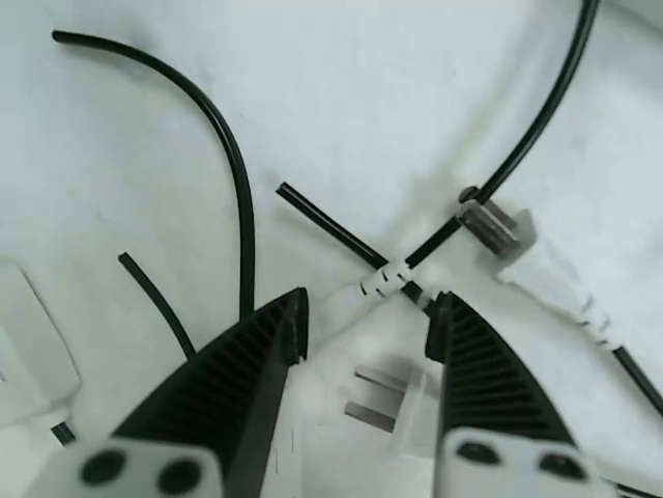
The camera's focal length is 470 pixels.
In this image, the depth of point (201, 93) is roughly fourteen centimetres.
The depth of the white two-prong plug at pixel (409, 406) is fourteen centimetres.
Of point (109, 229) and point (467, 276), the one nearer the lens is point (467, 276).
